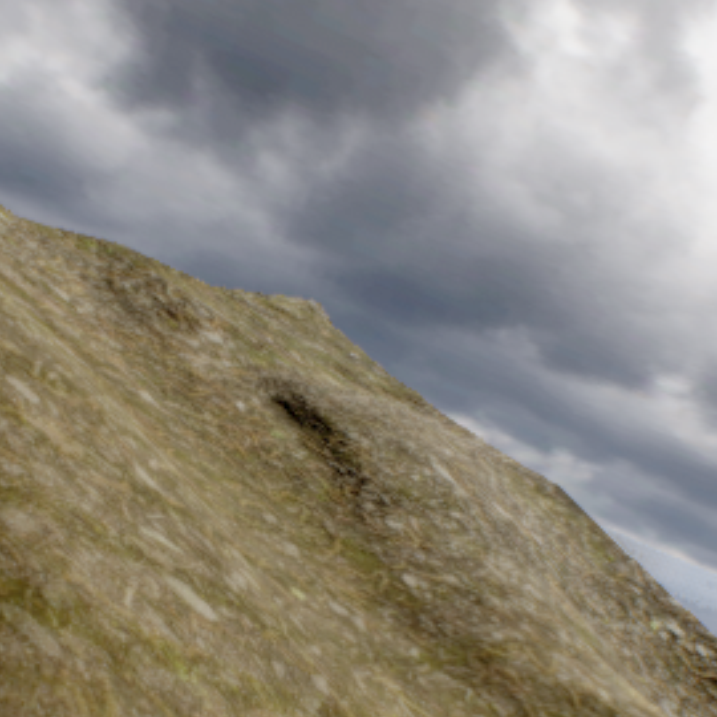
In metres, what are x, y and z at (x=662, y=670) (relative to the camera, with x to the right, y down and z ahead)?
(14.92, 15.78, 43.14)

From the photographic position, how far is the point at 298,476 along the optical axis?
34.3m

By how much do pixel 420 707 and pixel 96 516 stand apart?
1112 centimetres

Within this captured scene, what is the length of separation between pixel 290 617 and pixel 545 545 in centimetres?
2624

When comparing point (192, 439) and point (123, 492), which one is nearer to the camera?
point (123, 492)

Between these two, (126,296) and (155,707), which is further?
(126,296)

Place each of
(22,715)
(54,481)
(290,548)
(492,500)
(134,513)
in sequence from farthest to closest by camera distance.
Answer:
(492,500) → (290,548) → (134,513) → (54,481) → (22,715)

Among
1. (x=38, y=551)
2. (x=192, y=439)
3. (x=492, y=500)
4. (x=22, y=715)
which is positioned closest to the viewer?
(x=22, y=715)

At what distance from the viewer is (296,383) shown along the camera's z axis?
146ft

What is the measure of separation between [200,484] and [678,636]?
105 ft

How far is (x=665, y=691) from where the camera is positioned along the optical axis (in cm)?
4122

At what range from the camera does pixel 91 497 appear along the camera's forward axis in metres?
18.3

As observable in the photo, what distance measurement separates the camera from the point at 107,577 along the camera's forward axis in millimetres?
15907

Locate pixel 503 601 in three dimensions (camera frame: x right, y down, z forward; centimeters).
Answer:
(529, 922, 3186)

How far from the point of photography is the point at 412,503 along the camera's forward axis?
120 ft

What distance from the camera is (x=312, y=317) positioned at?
247ft

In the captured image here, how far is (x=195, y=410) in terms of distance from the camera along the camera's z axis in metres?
35.3

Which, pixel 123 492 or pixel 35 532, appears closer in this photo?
pixel 35 532

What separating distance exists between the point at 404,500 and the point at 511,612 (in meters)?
7.12

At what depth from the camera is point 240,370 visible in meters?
44.1

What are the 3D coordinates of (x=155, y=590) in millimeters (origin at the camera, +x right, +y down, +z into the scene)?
(-4335, 4989, 17207)

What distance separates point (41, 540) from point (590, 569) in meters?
38.6

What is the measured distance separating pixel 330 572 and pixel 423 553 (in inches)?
202
